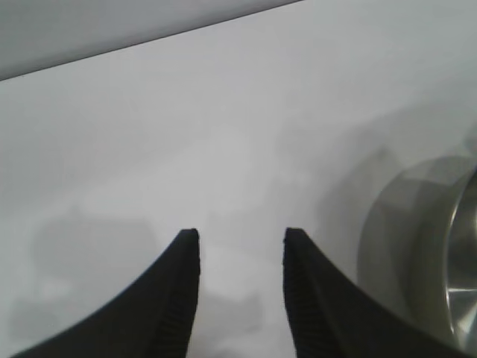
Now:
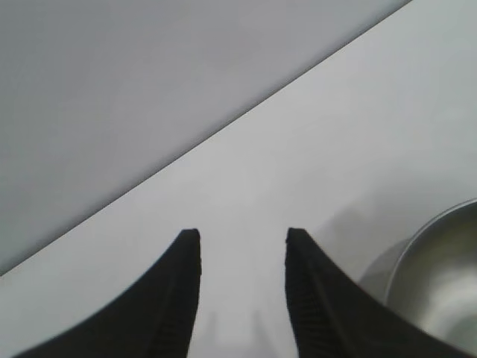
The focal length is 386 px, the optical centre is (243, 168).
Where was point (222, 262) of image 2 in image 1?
[198, 174]
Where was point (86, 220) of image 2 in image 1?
[45, 71]
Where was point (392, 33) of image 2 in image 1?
out of view
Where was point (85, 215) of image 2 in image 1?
[43, 65]
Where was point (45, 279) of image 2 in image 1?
out of view
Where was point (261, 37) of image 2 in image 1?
out of view
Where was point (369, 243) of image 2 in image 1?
[355, 201]
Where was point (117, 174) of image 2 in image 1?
[98, 28]
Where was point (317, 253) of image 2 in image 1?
on the gripper
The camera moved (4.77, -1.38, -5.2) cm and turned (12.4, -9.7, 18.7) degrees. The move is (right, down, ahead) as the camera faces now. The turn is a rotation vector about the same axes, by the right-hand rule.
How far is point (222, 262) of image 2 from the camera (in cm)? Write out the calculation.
In image 1: (198, 174)
Lens distortion: small
With the camera's turn undone = (198, 174) rotated by (-12.4, 9.7, -18.7) degrees = (281, 262)
Disparity in x = 281 - 222 = 59 px
Pixels from centre = 281 - 243 = 38 px
Depth = (focal length * move right - pixels from centre * move ahead) / disparity = (386 * 4.77 - 38 * (-5.2)) / 59 = (1841.22 - (-197.6)) / 59 = 2038.82 / 59 = 34.6 cm
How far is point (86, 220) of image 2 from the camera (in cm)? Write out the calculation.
In image 1: (45, 71)
Lens distortion: small
With the camera's turn undone = (45, 71) rotated by (-12.4, 9.7, -18.7) degrees = (117, 211)
Disparity in x = 117 - 86 = 31 px
Pixels from centre = 117 - 243 = -126 px
Depth = (focal length * move right - pixels from centre * move ahead) / disparity = (386 * 4.77 - (-126) * (-5.2)) / 31 = (1841.22 - 655.2) / 31 = 1186.02 / 31 = 38.3 cm
